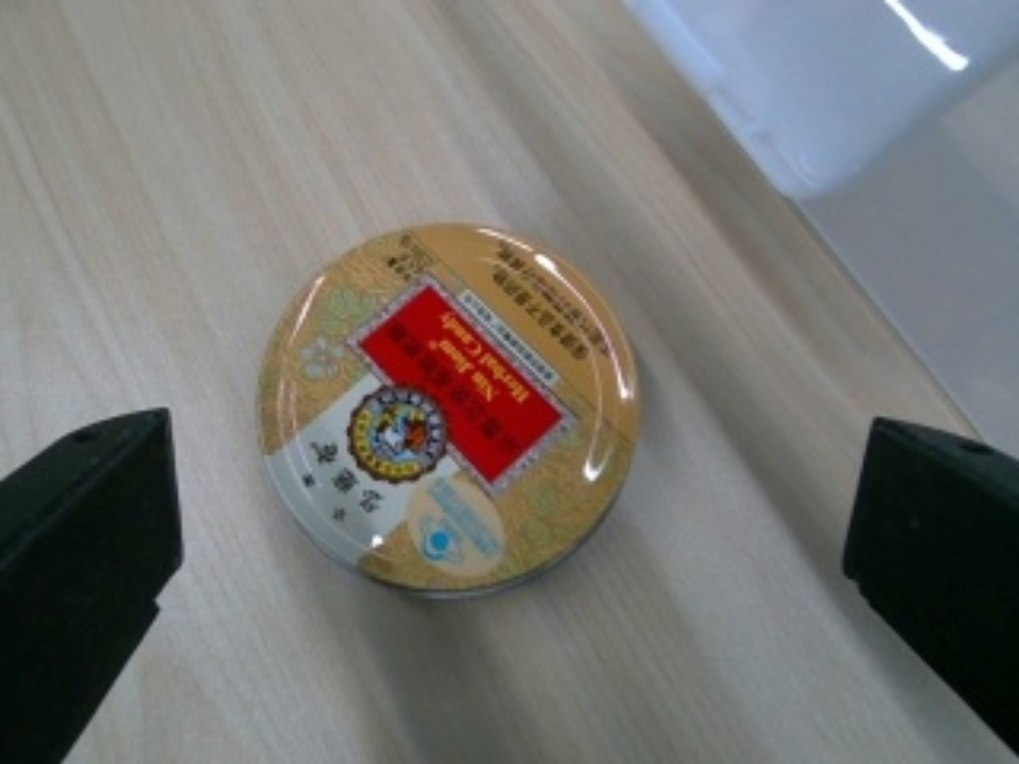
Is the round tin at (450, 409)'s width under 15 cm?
yes

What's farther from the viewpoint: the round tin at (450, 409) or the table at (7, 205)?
the table

